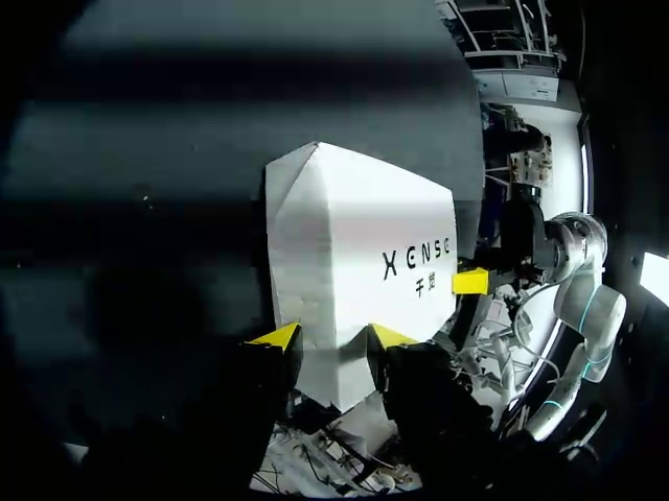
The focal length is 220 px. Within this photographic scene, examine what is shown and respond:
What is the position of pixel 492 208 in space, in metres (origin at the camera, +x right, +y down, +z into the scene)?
(2.969, -0.700, 3.389)

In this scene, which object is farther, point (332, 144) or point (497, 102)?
point (497, 102)

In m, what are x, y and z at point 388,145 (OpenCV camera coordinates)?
(0.049, -0.094, 0.189)

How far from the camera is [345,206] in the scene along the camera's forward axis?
0.095m

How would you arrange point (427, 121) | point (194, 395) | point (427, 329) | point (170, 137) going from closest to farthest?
point (170, 137), point (194, 395), point (427, 329), point (427, 121)

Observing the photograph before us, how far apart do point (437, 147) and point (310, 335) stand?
0.963 ft

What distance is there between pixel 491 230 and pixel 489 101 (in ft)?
8.411

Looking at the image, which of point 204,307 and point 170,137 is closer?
point 170,137

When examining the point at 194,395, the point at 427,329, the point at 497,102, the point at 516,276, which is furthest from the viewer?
the point at 497,102

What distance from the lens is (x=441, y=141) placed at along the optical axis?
0.279 m

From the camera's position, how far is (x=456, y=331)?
1.188m

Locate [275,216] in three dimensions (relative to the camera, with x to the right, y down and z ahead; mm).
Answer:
(-31, -15, 109)

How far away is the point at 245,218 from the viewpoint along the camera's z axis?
0.375 feet

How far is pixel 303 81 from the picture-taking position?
11.7cm

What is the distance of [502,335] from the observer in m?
1.035

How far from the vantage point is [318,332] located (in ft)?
0.322

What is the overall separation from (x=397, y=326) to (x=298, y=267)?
0.074m

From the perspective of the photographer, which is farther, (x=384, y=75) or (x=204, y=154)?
(x=384, y=75)

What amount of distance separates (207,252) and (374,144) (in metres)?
0.155

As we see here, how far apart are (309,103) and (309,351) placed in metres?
0.150

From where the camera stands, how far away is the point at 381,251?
113 mm

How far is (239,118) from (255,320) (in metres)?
0.122

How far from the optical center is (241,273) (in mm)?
119
